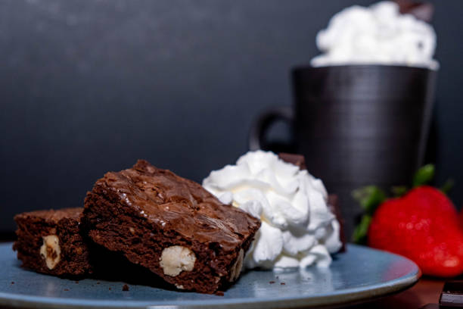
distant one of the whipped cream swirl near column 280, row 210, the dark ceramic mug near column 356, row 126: the dark ceramic mug
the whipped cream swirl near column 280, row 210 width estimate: 6.5 cm
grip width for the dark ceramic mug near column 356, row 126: 10.6 cm
